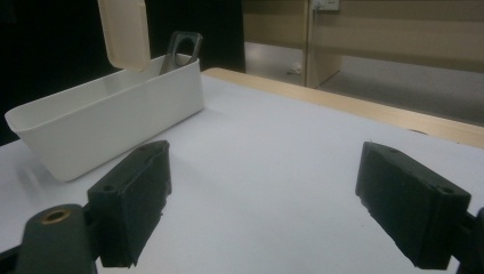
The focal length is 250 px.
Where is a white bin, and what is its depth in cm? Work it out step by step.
Position in the image: (85, 123)
Endpoints: (30, 148), (201, 89)
Apparent size = sqrt((201 - 30)**2 + (148 - 89)**2) = 181 px
Real size ~ 25.3 cm
Distance from the camera = focal length * real size / apparent size = 250 * 25.3 / 181 = 34.9 cm
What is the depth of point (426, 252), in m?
0.069
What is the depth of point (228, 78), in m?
0.660
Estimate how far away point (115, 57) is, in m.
0.386
